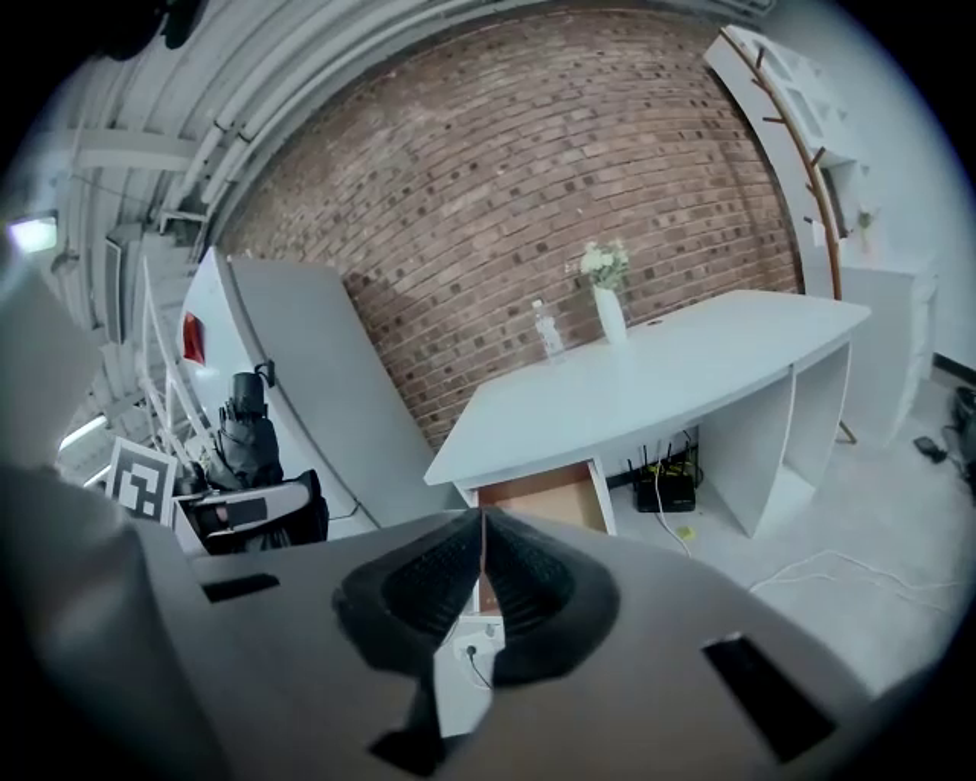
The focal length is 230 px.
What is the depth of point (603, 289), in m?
0.635
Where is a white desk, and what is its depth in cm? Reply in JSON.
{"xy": [656, 374], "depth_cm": 42.0}
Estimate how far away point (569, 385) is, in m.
0.575
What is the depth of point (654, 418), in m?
0.315
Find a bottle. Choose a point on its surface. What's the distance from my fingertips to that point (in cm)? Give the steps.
Where the fingertips would meet: at (474, 501), depth ≈ 10.7 cm
Bottle: at (543, 330), depth ≈ 72.5 cm
Ahead = object depth − fingertip depth = 72.5 − 10.7 = 61.8 cm
Right of the fingertips ≈ 18.7 cm
Down from the fingertips ≈ -25.8 cm
Straight-line distance = √(ahead² + right² + down²) = √(61.8² + 18.7² + (-25.8)²) = 69.5 cm
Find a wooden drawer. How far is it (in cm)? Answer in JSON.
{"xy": [537, 496], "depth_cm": 55.7}
